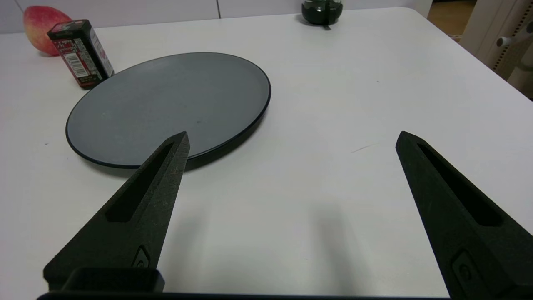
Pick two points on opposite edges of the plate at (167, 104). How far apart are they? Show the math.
True span ≈ 22.6 cm
Edges: (65, 126), (270, 92)
Span in the image = √((270 − 65)² + (126 − 92)²) = 208 px
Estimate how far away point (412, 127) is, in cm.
29.6
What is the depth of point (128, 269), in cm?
6.9
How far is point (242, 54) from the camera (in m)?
0.451
